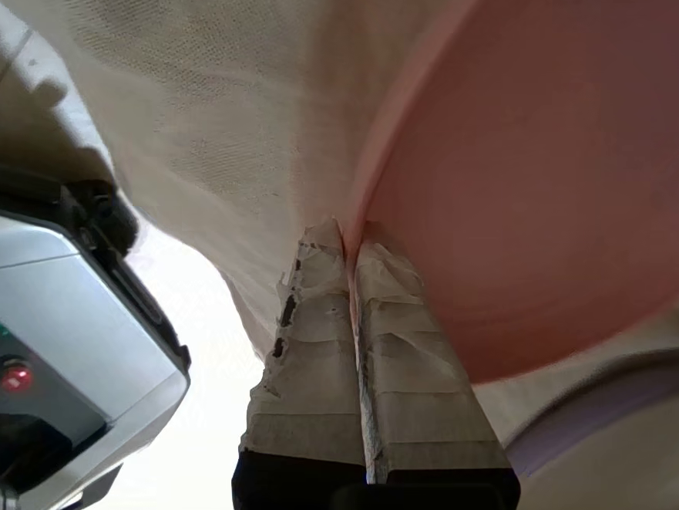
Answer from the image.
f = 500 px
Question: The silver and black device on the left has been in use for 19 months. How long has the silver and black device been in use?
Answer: 19 months.

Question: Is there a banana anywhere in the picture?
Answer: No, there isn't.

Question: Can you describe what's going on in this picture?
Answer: A gripper with two worn, tape-wrapped fingers is closed around the rim of a pinkish-red round dish. Beige cloth lies behind it, with part of a curved purple rim at the lower right. On the left is a silver and black device with a glowing red light.

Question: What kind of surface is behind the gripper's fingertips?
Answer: Beige cloth.

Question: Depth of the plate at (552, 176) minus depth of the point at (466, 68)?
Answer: Looks like 35 mm.

